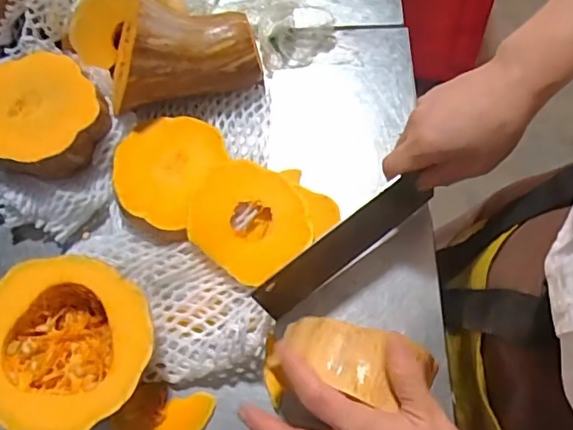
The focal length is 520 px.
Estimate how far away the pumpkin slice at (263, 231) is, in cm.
47.2
